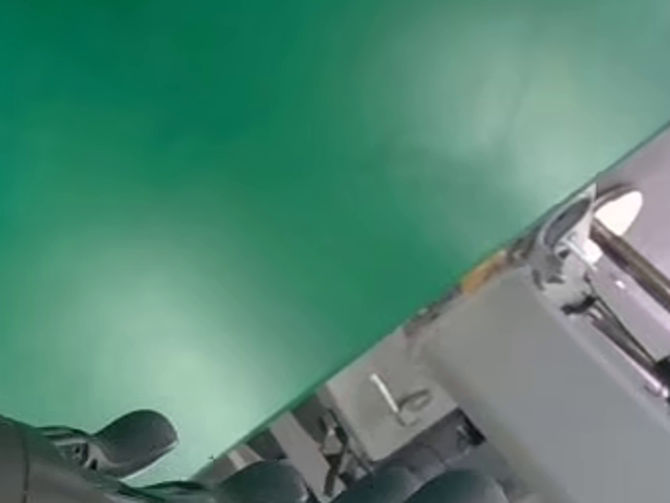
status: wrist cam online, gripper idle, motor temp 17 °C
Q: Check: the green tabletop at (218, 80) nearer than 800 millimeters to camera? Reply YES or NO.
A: YES
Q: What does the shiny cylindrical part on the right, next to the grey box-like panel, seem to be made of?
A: Shiny metal, by the look
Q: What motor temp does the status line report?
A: 17 °C
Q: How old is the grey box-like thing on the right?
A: Can't tell its age from a photo.
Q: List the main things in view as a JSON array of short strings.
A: ["green surface", "dark gripper fingers", "grey box-like panel", "shiny metal cylindrical part"]
